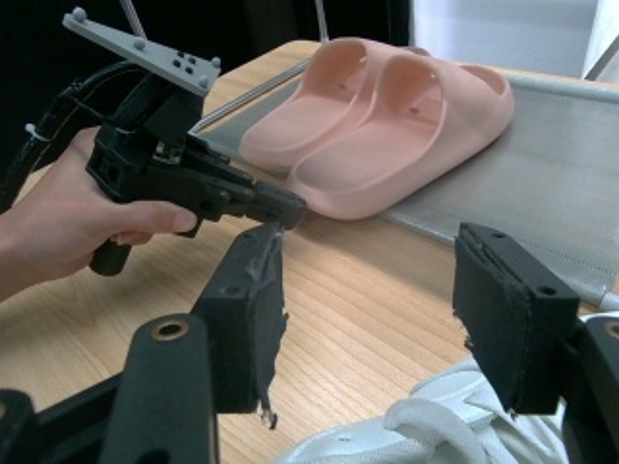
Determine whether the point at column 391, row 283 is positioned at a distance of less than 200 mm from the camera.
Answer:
no
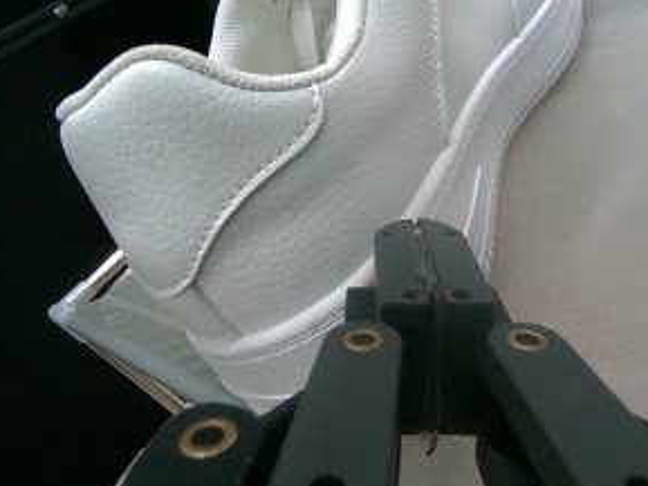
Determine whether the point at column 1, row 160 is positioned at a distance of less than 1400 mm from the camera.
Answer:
yes
